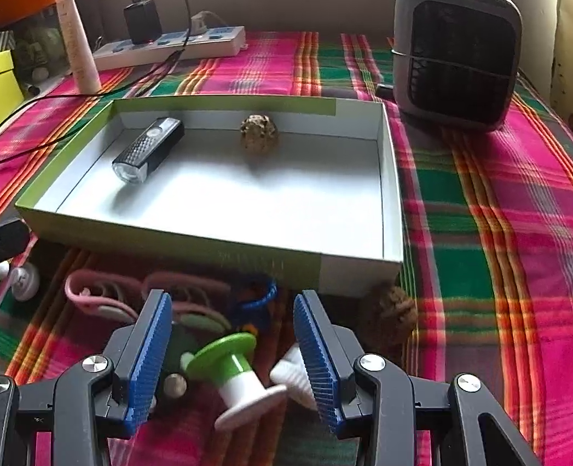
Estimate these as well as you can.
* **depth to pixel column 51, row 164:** 0.20 m
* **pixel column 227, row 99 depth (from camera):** 0.25 m
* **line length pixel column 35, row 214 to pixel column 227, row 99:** 0.17 m
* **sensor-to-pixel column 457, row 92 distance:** 0.25 m
